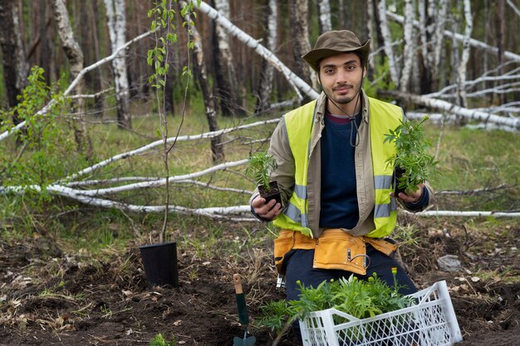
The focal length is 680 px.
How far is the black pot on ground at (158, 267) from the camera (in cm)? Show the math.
Opposite edges: (160, 243), (160, 286)
Actual span ≈ 27.6 cm
Apparent span = 286 - 243 = 43 px
Depth = focal length * actual span / apparent span = 680 * 27.6 / 43 = 436.5 cm
